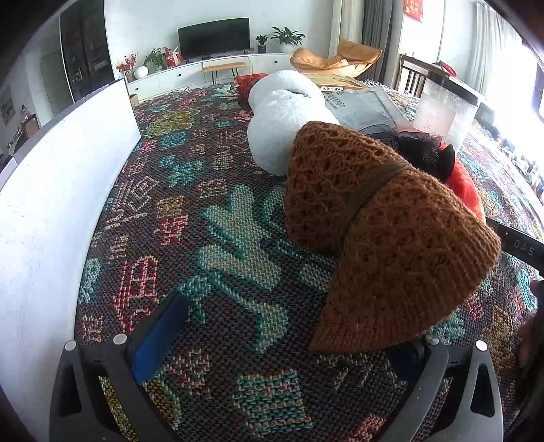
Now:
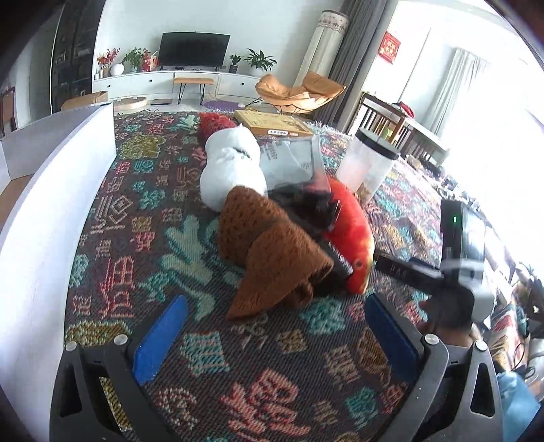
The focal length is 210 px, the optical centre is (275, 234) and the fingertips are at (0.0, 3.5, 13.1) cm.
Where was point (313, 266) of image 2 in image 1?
[490, 248]
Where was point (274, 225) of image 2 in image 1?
[401, 175]
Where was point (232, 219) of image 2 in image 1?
[310, 175]
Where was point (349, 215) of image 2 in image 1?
[456, 170]
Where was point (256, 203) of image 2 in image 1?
[353, 140]
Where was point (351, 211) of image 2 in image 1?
[456, 166]
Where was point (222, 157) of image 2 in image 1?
[275, 99]
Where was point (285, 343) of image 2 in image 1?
[396, 373]
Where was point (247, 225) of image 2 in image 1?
[341, 182]
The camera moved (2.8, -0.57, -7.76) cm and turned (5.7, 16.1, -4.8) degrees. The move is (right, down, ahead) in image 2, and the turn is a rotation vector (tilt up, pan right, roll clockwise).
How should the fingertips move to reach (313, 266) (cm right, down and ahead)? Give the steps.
Same point in image 1: (490, 248)
Lens distortion: too large to triangulate
Depth by eye ≈ 13.2 cm
Right of the camera = (x - centre x) · depth / focal length = (313 - 275) · 13.2 / 210 = 2.4 cm
Down from the camera = (y - centre y) · depth / focal length = (266 - 234) · 13.2 / 210 = 2.0 cm
Offset = (right, down, depth) - fingertips = (2.4, 2.0, 13.2) - (0.0, 3.5, 13.1) = (2.4, -1.5, 0.1) cm
If I closed now, would that point be between the fingertips? maybe
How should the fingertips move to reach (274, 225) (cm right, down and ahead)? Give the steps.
Same point in image 1: (401, 175)
Lens distortion: too large to triangulate
Depth by eye ≈ 15.6 cm
Right of the camera = (x - centre x) · depth / focal length = (274 - 275) · 15.6 / 210 = -0.1 cm
Down from the camera = (y - centre y) · depth / focal length = (225 - 234) · 15.6 / 210 = -0.7 cm
Offset = (right, down, depth) - fingertips = (-0.1, -0.7, 15.6) - (0.0, 3.5, 13.1) = (-0.1, -4.2, 2.5) cm
If I closed now, would that point be between the fingertips? no
